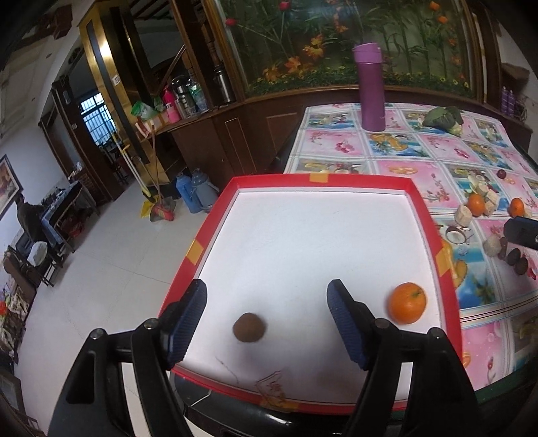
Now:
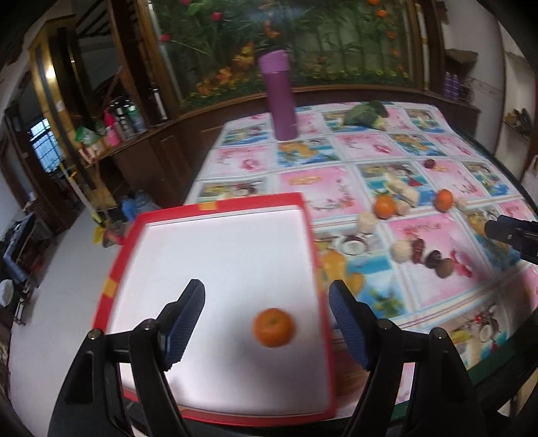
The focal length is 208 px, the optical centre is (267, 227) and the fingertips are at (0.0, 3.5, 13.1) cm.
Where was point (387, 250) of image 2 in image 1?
[481, 244]
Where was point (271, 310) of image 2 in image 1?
[408, 284]
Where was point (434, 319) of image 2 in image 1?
[514, 310]
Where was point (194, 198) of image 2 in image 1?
[294, 171]
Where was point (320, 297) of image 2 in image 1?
[443, 277]
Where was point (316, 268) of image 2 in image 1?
[436, 250]
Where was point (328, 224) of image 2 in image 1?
[432, 213]
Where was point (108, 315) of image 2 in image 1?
[190, 282]
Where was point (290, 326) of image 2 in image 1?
[425, 302]
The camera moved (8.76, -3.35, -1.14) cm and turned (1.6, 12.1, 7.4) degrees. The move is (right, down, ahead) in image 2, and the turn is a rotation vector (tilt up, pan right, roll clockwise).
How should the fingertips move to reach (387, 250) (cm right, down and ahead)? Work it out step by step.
In image 1: (481, 244)
Lens distortion: too large to triangulate
Depth by eye ≈ 21.6 cm
Right of the camera ≈ 14.4 cm
Down from the camera ≈ 2.8 cm
From the fingertips = (right, down, depth) - fingertips = (14.4, 2.8, 21.6) - (0.0, 3.5, 13.1) = (14.4, -0.7, 8.5) cm
Between the fingers? no
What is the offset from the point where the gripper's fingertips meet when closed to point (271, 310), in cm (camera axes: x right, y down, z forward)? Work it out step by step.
In image 1: (408, 284)
Lens distortion: too large to triangulate
Depth by eye ≈ 16.7 cm
Right of the camera ≈ 0.4 cm
Down from the camera ≈ 7.1 cm
From the fingertips = (right, down, depth) - fingertips = (0.4, 7.1, 16.7) - (0.0, 3.5, 13.1) = (0.4, 3.6, 3.6) cm
Between the fingers? no
